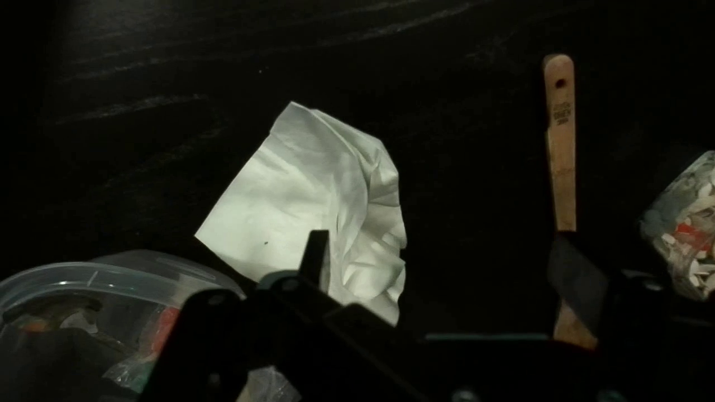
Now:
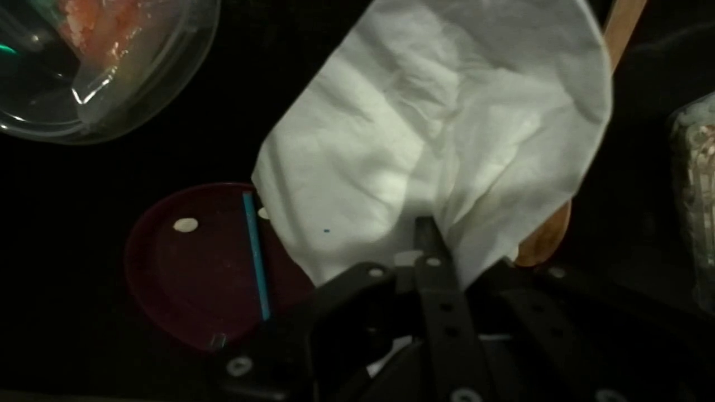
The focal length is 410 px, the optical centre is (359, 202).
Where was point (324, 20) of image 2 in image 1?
hidden
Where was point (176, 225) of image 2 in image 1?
out of view
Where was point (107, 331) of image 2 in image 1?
out of view
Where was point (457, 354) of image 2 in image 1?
on the gripper
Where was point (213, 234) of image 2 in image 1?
out of view
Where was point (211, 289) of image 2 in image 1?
out of view
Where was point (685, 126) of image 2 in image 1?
[648, 236]
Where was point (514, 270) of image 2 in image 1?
on the gripper
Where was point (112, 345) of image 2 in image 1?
out of view
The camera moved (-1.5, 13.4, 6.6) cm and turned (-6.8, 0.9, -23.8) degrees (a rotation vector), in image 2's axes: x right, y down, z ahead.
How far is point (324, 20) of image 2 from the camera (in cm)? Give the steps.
In image 1: hidden, so can't triangulate
Estimated depth ~ 26.3 cm
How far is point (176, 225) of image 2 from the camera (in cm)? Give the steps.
In image 1: out of view, so can't triangulate
Estimated depth ~ 33.7 cm
